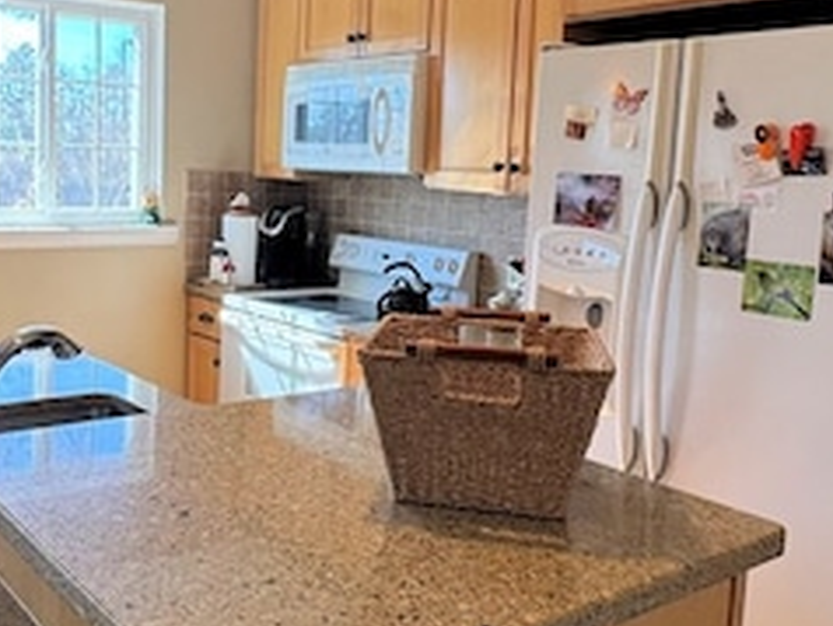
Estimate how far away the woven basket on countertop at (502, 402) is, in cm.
104.2
